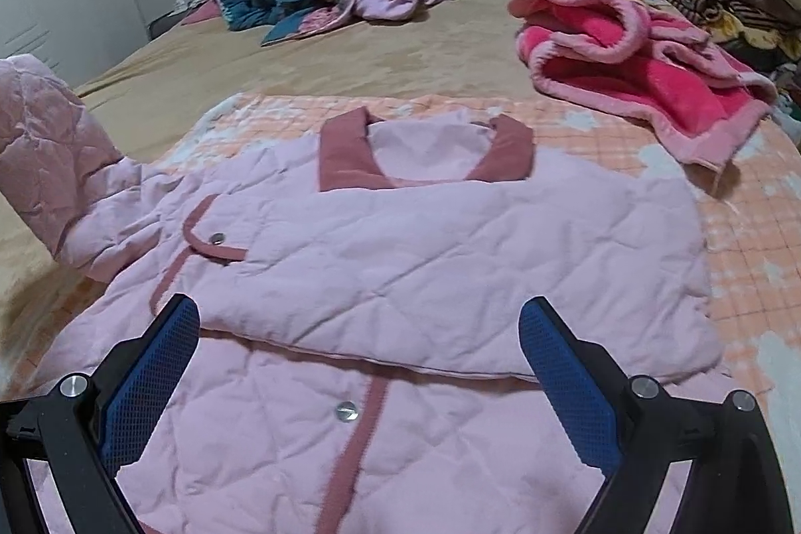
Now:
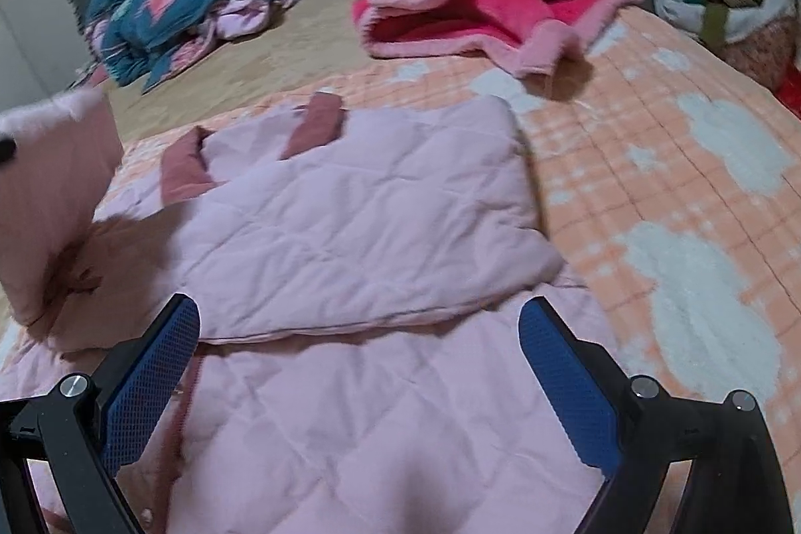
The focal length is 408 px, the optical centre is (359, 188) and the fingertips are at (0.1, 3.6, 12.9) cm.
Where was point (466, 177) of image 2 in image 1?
[675, 259]
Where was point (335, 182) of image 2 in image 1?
[557, 228]
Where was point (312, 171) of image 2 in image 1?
[526, 206]
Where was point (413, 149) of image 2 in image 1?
[626, 215]
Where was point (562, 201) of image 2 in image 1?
[718, 295]
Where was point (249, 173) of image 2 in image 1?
[451, 186]
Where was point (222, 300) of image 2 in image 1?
[442, 328]
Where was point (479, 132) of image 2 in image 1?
[680, 217]
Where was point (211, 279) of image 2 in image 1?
[426, 299]
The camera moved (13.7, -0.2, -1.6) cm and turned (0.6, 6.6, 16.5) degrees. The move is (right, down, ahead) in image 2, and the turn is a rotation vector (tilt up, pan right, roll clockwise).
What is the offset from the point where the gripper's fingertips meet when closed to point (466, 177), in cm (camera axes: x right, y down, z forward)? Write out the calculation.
In image 1: (675, 259)
Lens distortion: too large to triangulate
Estimated depth ≈ 27.3 cm
Right of the camera ≈ 7.3 cm
Down from the camera ≈ -0.8 cm
Offset = (right, down, depth) − fingertips = (7.3, -0.8, 27.3) − (0.1, 3.6, 12.9) = (7.2, -4.4, 14.4) cm
Between the fingers? no
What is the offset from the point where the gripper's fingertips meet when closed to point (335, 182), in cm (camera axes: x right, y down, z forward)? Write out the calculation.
In image 1: (557, 228)
Lens distortion: too large to triangulate
Estimated depth ≈ 31.4 cm
Right of the camera = (x − centre x) × depth ÷ focal length = (335 − 359) × 31.4 ÷ 408 = -1.8 cm
Down from the camera = (y − centre y) × depth ÷ focal length = (182 − 188) × 31.4 ÷ 408 = -0.5 cm
Offset = (right, down, depth) − fingertips = (-1.8, -0.5, 31.4) − (0.1, 3.6, 12.9) = (-1.9, -4.1, 18.5) cm
Between the fingers? no
